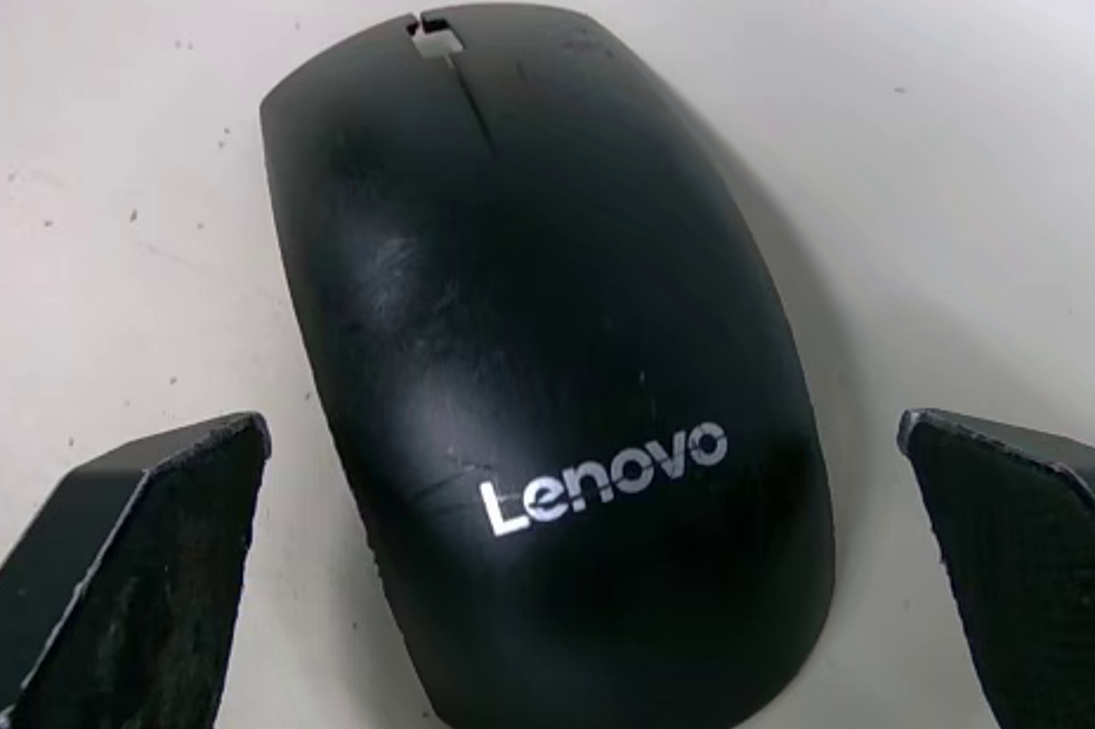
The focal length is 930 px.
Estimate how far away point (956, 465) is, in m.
0.09
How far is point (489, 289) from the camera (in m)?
0.10
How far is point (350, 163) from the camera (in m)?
0.12
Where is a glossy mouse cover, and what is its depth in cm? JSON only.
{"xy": [548, 336], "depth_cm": 10.0}
